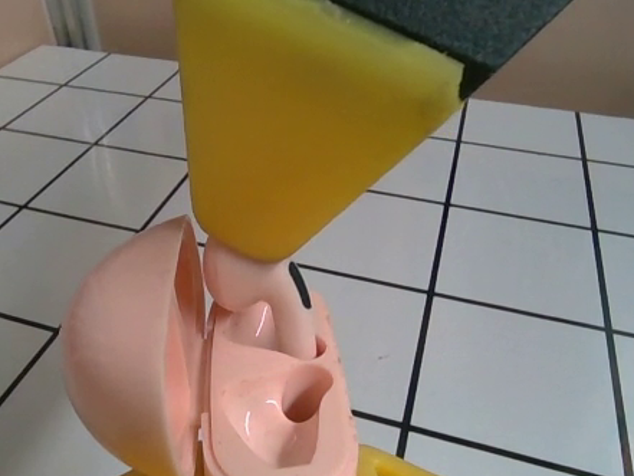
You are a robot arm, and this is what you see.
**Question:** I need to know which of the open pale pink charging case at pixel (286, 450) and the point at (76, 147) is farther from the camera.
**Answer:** the point at (76, 147)

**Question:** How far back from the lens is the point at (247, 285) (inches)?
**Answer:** Its depth is about 3.3 inches.

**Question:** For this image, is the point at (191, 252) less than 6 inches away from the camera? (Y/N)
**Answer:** Y.

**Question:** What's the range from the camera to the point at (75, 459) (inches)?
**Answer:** Depth: 9.9 inches.

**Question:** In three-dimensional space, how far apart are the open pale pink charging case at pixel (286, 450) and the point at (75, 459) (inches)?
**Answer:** Roughly 8.8 inches.

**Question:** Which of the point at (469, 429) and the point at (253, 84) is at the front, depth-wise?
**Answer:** The point at (253, 84), I think.

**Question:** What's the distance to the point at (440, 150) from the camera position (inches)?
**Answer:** The depth is 19.6 inches.

